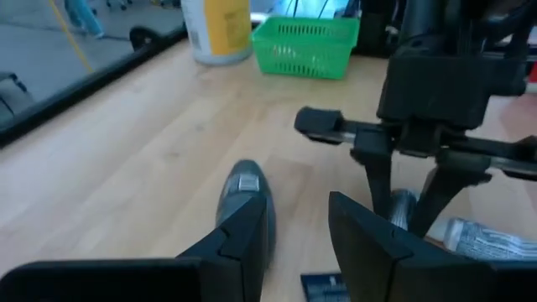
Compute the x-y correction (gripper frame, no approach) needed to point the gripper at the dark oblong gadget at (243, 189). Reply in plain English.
To line the gripper up with the dark oblong gadget at (243, 189) in its own frame, it should move 3.1 cm to the left and 4.1 cm down.
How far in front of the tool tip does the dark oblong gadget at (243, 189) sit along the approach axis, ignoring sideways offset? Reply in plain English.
9.0 cm ahead.
